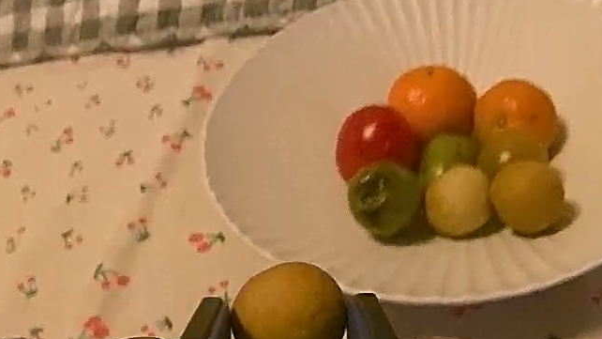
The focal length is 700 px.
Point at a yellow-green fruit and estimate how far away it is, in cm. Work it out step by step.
Pixel: (527, 192)
Endpoints: (523, 160), (531, 234)
Span in the image = √((531 − 523)² + (234 − 160)²) = 74 px
Physical span ≈ 2.7 cm
Distance from the camera = focal length × physical span / span in the image = 700 × 2.7 / 74 = 25.5 cm
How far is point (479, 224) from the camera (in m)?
0.255
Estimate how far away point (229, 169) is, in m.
0.296
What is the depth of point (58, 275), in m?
0.317
